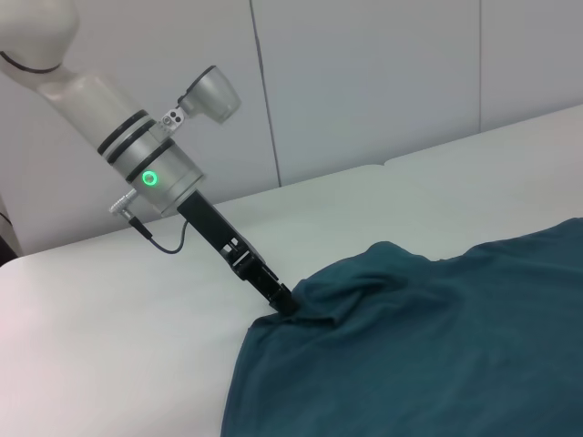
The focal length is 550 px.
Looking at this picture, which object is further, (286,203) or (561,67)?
(561,67)

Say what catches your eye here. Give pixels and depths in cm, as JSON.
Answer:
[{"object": "pale wall", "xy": [365, 83], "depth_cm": 90.0}, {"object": "shirt", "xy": [437, 346], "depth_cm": 47.9}]

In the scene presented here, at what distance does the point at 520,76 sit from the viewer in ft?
3.285

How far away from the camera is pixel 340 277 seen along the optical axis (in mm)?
578

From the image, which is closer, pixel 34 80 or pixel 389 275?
pixel 34 80

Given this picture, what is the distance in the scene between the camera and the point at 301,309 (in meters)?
0.542

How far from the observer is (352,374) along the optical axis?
463 millimetres

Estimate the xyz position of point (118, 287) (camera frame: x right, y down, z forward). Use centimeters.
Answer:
(-21.4, 8.1, 66.7)

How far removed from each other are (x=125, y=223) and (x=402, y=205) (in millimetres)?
419

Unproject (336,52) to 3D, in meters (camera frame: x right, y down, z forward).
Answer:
(0.062, -0.262, 0.863)

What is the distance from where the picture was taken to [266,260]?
0.675 metres

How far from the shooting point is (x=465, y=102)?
98.3 cm

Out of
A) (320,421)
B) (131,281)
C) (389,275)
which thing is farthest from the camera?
(131,281)

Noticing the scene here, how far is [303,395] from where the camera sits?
1.472 feet

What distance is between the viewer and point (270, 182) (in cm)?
90.7

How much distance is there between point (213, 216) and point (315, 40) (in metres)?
0.453

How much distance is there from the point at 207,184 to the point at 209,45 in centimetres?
21.0

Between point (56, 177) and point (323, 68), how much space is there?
1.414 feet
